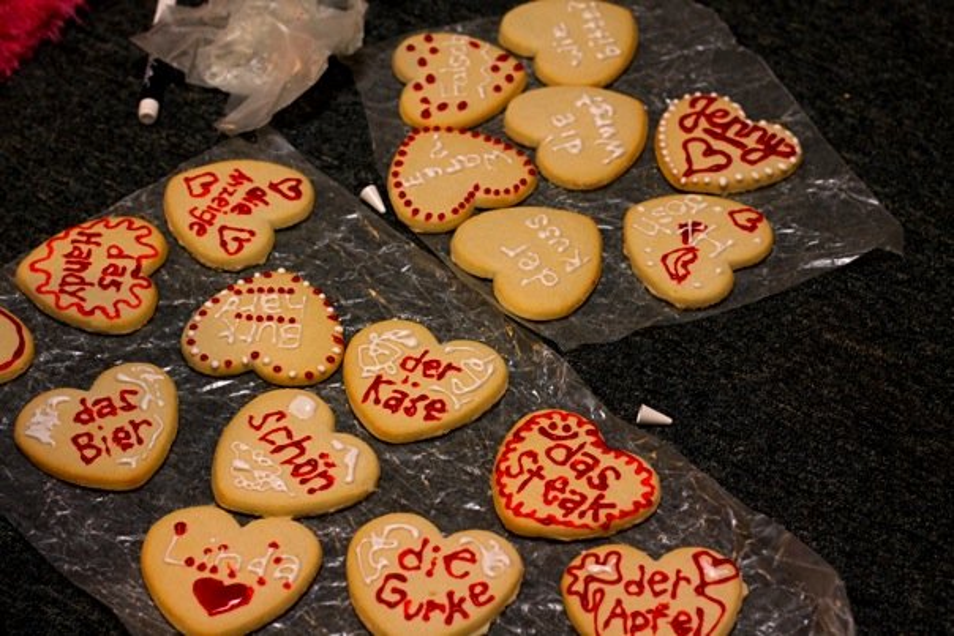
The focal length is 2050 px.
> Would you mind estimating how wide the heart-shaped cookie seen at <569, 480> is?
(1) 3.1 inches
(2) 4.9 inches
1
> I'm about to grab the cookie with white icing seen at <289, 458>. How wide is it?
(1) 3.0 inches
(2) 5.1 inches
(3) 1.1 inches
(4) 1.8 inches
1
